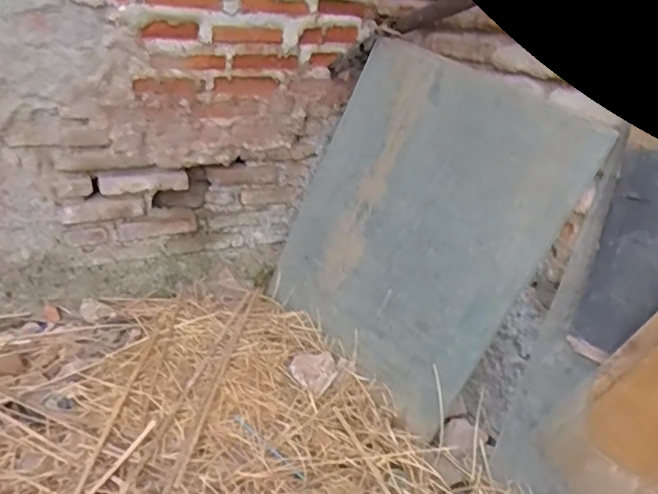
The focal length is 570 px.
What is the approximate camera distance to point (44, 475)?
1027mm

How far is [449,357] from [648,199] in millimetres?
468

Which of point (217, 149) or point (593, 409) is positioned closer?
point (593, 409)

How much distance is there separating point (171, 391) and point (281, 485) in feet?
1.108

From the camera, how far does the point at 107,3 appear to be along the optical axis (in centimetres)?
123.8

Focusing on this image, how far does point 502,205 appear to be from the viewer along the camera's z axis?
110.1cm

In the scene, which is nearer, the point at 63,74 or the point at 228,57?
the point at 63,74

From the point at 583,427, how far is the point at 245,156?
1.033 metres

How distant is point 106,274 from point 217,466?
0.651m

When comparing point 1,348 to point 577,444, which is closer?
point 577,444

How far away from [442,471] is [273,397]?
0.382m

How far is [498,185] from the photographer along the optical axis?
43.76 inches

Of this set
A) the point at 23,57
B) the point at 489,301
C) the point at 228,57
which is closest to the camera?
the point at 489,301

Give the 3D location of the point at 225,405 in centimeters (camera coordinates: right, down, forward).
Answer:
(-21.8, 33.5, 120.2)

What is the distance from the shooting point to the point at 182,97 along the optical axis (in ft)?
4.562

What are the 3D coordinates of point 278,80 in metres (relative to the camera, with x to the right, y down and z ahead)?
(-0.133, -0.433, 1.484)

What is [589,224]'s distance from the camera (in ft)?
3.353

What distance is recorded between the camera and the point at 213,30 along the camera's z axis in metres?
1.369

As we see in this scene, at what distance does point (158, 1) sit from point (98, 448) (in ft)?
3.147

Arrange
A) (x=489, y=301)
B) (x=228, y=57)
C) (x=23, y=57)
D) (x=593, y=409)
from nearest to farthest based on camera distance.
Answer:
1. (x=593, y=409)
2. (x=489, y=301)
3. (x=23, y=57)
4. (x=228, y=57)

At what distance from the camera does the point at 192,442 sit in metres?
1.120

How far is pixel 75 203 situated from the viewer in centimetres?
139.5

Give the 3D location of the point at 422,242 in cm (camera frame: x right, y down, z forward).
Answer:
(20.3, -0.9, 123.7)
